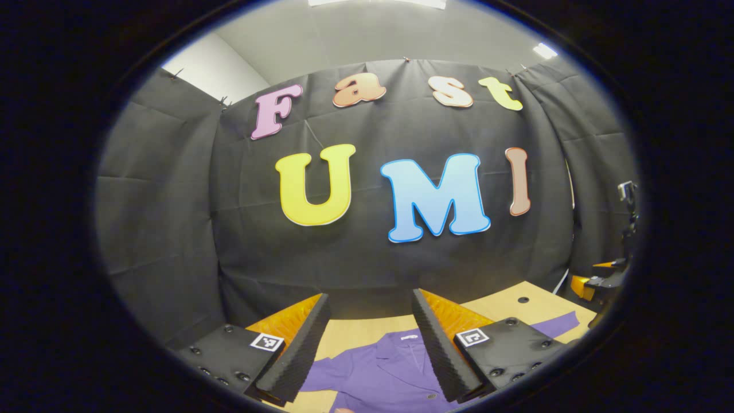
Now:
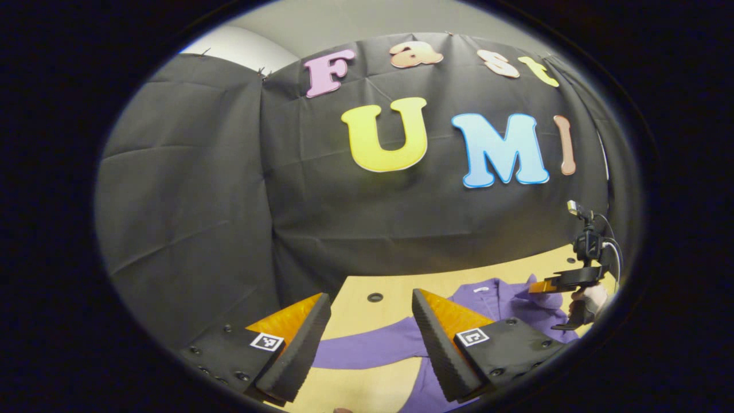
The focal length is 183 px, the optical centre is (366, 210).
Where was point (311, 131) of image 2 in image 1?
[249, 176]
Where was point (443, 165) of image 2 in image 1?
[370, 218]
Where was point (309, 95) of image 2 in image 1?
[253, 137]
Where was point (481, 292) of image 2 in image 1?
[409, 339]
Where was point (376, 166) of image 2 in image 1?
[302, 219]
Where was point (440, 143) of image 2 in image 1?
[367, 195]
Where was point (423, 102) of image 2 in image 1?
[352, 149]
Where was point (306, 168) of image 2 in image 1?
[243, 214]
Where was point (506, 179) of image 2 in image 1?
[437, 231]
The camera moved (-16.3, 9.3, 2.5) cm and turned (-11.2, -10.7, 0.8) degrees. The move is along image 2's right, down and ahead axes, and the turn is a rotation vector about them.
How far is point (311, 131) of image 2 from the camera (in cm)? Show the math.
Same point in image 1: (249, 176)
Lens distortion: too large to triangulate
Estimated depth ≈ 76.3 cm
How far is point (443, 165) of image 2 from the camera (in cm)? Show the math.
Same point in image 1: (370, 218)
Lens distortion: too large to triangulate
Estimated depth ≈ 63.1 cm
